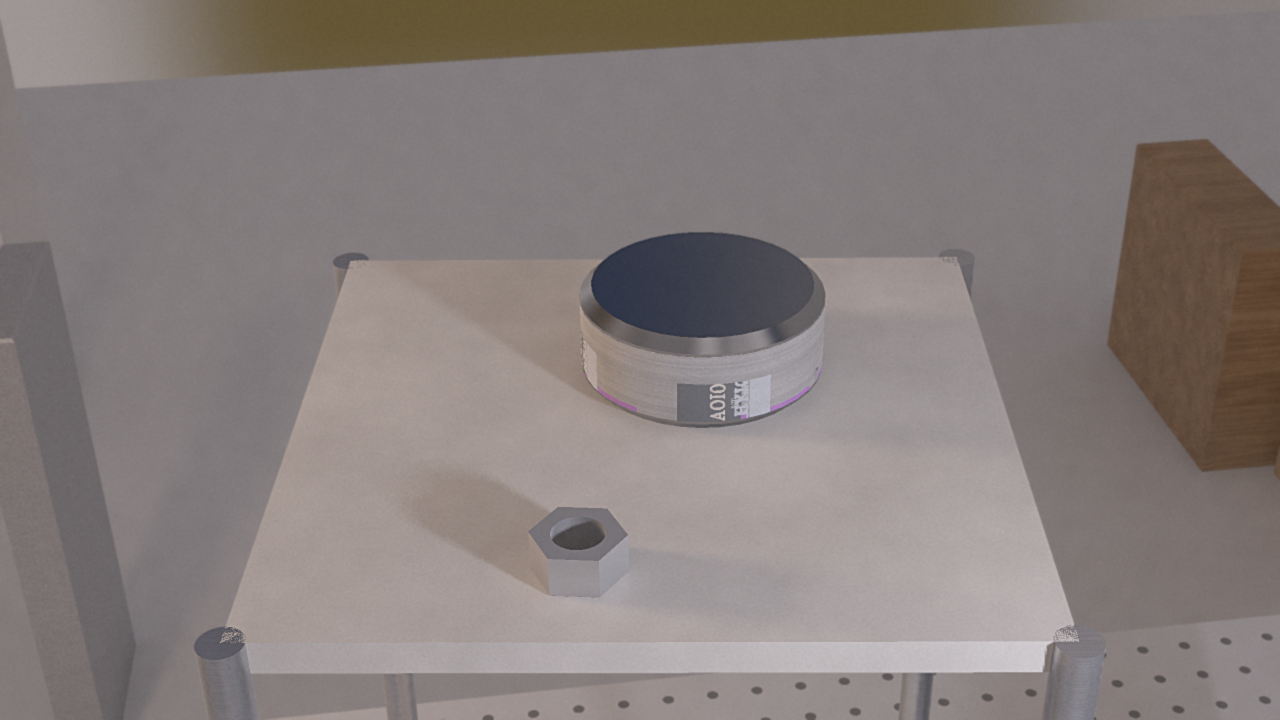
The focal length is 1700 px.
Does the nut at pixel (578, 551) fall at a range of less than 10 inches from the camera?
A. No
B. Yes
A
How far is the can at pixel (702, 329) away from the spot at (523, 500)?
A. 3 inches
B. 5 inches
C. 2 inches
A
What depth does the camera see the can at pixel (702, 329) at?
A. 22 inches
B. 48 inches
A
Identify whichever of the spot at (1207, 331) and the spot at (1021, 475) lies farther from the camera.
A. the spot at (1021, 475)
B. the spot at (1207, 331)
B
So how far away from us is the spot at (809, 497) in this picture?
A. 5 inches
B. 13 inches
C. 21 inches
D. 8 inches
C
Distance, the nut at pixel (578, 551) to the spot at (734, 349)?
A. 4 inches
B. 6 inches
A
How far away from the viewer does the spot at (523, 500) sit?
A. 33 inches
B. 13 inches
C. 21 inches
C
